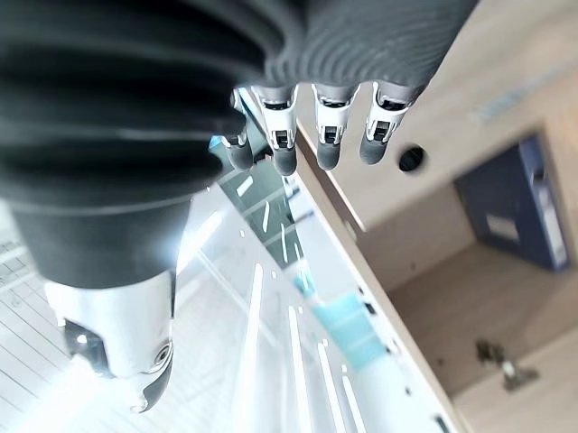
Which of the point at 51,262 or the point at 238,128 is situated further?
the point at 238,128

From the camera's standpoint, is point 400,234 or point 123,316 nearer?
point 123,316

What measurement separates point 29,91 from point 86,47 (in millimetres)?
10

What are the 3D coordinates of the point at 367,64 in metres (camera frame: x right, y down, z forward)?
(0.027, -0.049, 0.085)

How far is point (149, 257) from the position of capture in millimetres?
62

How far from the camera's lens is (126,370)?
7.9cm

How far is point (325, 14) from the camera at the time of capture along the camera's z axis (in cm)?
6.7

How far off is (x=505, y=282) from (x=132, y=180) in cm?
62.7

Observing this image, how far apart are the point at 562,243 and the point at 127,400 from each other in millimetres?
598

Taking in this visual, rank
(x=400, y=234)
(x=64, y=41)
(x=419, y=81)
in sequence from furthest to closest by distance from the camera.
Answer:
(x=400, y=234) → (x=419, y=81) → (x=64, y=41)

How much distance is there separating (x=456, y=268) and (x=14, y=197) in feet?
2.193

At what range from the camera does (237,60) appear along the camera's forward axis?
6.4 centimetres

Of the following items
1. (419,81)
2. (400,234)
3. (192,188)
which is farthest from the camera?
(400,234)

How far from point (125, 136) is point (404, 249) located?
2.024ft

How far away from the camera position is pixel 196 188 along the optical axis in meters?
0.063

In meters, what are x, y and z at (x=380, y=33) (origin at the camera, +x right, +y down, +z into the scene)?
(0.026, -0.050, 0.072)

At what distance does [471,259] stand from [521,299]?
0.124 m

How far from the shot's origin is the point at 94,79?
0.043 meters

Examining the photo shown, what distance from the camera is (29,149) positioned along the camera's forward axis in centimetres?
4.7

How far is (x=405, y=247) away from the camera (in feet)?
1.934

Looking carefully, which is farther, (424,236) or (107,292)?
(424,236)

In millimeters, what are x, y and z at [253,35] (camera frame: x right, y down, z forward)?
(-5, -44, 65)

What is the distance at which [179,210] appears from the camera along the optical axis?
0.208 ft
